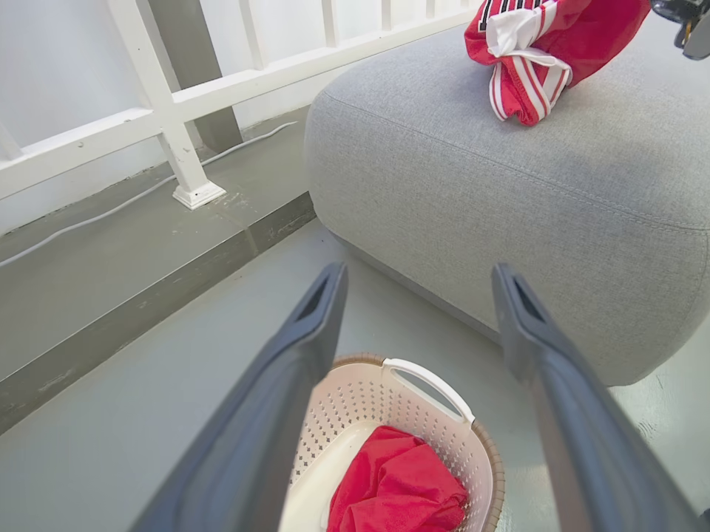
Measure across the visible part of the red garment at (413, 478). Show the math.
Actual size ≈ 12.6 cm
Opposite edges: (343, 478), (455, 478)
Size in pixels = 455 - 343 = 112 px
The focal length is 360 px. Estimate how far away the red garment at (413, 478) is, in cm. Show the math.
Distance from the camera = focal length · actual size / size in pixels = 360 · 12.6 / 112 = 40.5 cm
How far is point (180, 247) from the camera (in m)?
0.605
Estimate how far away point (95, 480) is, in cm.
41.8
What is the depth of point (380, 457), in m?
0.407
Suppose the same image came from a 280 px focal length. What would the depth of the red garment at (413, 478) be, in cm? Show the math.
Distance from the camera = focal length · actual size / size in pixels = 280 · 12.6 / 112 = 31.5 cm
